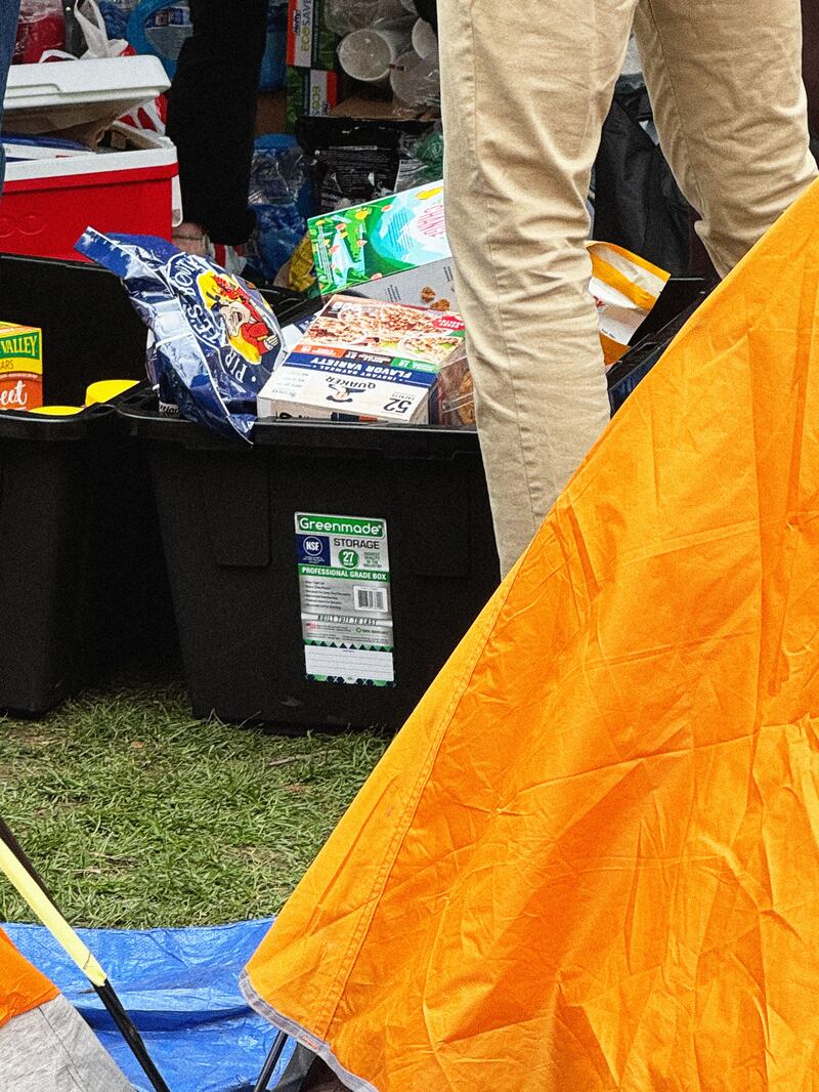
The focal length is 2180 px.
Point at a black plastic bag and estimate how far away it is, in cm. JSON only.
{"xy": [638, 189], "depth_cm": 352.5}
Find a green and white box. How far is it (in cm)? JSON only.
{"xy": [388, 249], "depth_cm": 288.6}
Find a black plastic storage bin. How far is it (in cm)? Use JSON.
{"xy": [262, 555], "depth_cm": 265.2}
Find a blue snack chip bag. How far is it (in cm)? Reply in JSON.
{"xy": [196, 328], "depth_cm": 258.8}
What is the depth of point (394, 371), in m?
2.580
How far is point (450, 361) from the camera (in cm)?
257.4
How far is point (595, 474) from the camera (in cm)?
183.8
